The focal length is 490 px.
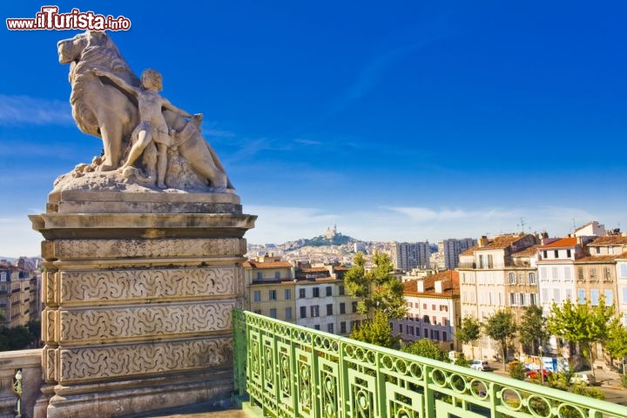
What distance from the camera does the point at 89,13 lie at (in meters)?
6.02

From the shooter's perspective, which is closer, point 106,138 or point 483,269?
point 106,138

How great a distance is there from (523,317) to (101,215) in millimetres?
39147

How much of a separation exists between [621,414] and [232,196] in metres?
3.89

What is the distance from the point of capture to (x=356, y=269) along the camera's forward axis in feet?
136

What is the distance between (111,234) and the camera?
4.36 metres

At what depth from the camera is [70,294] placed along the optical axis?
4.20m

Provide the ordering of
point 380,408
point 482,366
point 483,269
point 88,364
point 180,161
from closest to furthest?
1. point 380,408
2. point 88,364
3. point 180,161
4. point 482,366
5. point 483,269

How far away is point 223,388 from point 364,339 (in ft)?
79.8

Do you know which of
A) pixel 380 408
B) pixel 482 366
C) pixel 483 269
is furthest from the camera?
pixel 483 269

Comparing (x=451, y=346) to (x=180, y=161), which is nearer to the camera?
(x=180, y=161)

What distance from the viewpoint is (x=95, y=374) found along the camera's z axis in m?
4.22

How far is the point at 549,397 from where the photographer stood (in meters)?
1.70

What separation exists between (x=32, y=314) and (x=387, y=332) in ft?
179

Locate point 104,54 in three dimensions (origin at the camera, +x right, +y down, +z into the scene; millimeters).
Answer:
(-2142, -1581, 4977)

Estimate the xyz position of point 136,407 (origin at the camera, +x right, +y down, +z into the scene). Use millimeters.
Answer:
(-1552, 1735, 4262)

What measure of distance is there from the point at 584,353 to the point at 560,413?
3584 centimetres

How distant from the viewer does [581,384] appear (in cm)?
2644

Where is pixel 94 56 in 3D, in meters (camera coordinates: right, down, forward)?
(-2.22, -1.55, 4.93)

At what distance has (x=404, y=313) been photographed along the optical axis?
128 feet

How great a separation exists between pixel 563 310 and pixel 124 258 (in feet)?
105

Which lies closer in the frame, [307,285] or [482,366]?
[482,366]

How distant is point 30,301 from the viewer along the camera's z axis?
63000 millimetres
